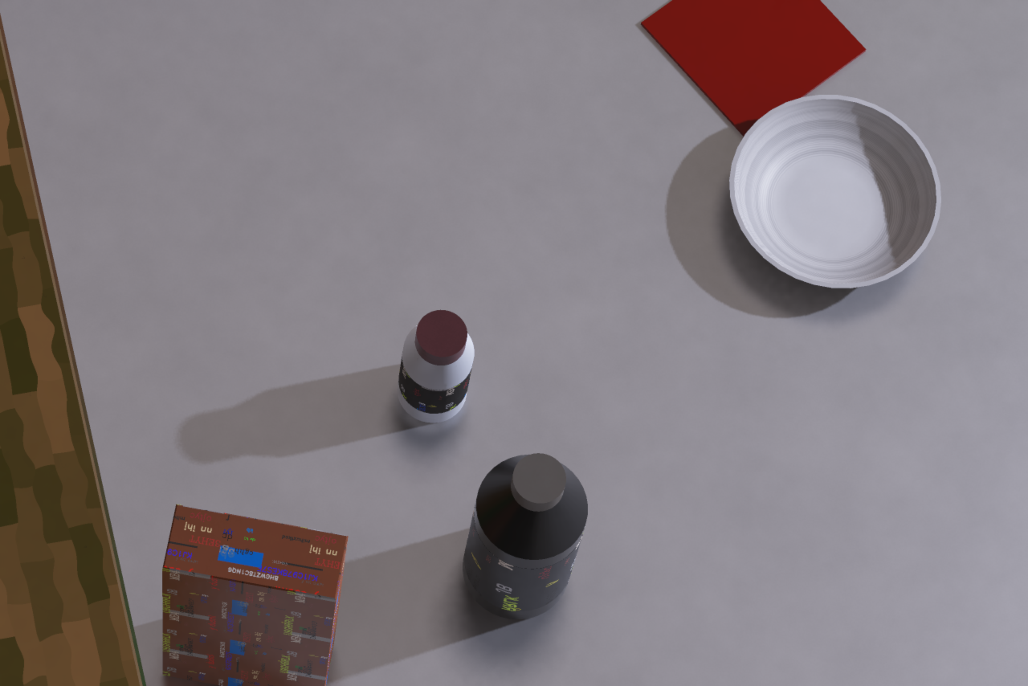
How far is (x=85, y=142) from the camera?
230.9cm

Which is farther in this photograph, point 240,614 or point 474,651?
point 474,651

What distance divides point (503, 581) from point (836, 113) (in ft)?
1.294

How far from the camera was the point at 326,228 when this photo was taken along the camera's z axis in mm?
2300

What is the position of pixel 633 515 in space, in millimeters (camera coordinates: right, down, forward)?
(72, 103, 2244)

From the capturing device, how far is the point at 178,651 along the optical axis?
2.133 meters

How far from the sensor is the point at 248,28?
2.349 metres

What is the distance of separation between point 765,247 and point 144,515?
41.6 centimetres

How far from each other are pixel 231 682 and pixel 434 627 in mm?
125

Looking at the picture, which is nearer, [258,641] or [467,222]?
[258,641]

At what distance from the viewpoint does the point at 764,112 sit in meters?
2.354

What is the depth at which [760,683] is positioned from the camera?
2209 mm

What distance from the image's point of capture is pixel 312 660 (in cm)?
211.0

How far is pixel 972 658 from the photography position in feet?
7.306

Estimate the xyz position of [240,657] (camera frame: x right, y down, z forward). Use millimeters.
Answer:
(-155, 179, 2125)

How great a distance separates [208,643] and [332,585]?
0.426 feet
